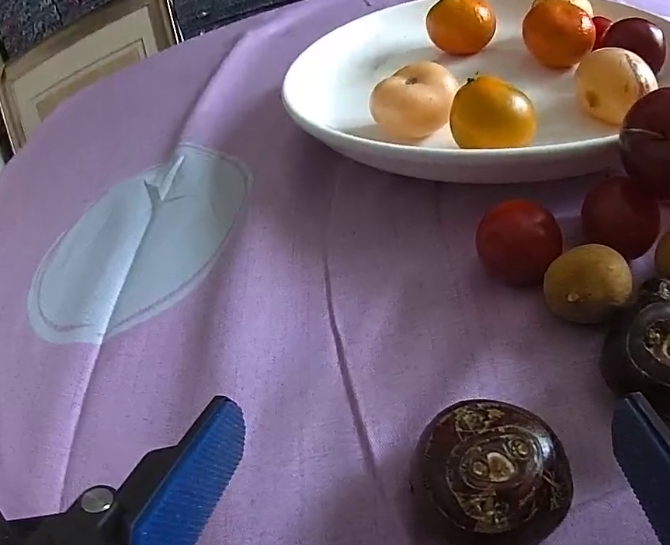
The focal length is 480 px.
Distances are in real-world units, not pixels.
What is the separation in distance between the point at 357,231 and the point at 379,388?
0.259 feet

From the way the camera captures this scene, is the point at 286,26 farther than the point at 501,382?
Yes

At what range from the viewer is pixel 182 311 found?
0.206 m

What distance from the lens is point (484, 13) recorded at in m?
0.275

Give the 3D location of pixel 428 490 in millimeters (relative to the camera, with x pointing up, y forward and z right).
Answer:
(-53, 106, 21)

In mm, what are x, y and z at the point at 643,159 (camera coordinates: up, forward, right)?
(37, 127, 97)

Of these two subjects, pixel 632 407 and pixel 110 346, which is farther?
pixel 110 346

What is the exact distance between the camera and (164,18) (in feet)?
3.662

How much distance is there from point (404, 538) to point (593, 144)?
0.484 ft

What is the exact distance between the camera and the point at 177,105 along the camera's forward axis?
0.404m

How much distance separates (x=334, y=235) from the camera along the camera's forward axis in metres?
0.211

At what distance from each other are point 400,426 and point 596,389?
0.204 ft

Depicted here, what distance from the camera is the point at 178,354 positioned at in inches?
7.44

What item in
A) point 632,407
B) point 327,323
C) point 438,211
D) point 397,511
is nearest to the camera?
point 632,407

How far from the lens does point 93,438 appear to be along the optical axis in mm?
170

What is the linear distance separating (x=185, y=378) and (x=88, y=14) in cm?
140.1

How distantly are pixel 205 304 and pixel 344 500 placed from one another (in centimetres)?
10.8

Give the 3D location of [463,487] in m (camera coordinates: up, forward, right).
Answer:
(-0.051, 0.101, 0.028)

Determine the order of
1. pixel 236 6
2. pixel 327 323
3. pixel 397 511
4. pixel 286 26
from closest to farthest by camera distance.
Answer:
pixel 397 511
pixel 327 323
pixel 286 26
pixel 236 6

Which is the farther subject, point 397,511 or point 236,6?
point 236,6

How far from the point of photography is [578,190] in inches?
7.38

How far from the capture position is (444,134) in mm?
229

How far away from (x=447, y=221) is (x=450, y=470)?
11.8cm
